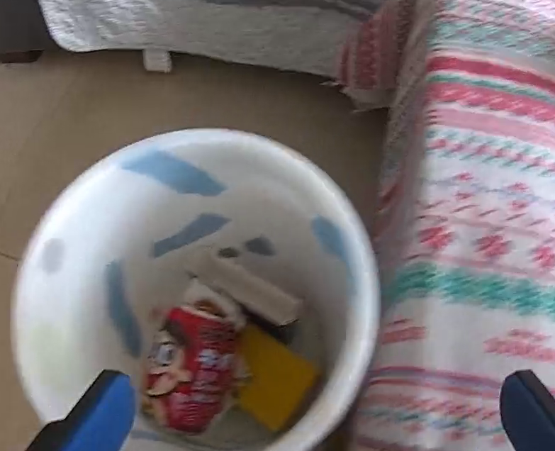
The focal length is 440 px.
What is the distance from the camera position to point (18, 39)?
67.3 cm

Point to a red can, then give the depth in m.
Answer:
(193, 368), 0.269 m

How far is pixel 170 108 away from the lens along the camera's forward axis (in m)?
0.656

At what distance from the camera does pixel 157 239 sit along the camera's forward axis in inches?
11.91

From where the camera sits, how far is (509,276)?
18.2 centimetres

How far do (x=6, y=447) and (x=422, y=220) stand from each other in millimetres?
579

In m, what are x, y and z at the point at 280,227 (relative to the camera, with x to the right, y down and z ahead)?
(0.002, 0.001, 0.283)

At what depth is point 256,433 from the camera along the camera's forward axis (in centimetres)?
31.8

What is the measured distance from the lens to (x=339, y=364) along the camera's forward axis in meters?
0.181

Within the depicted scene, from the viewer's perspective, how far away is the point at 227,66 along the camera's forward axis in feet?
2.241

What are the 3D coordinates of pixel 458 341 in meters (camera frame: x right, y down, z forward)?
(0.078, 0.050, 0.173)

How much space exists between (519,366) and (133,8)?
0.625 metres

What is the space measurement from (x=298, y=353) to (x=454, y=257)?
0.178 meters

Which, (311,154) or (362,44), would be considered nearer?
(362,44)

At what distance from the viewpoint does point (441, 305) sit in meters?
0.183

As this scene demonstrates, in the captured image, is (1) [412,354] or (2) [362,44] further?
(2) [362,44]

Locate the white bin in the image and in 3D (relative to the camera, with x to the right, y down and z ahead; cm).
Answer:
[52,247], at (-12.7, 1.1, 22.3)

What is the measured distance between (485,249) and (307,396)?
0.633 feet

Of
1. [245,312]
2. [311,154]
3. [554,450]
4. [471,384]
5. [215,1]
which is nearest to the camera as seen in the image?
[554,450]
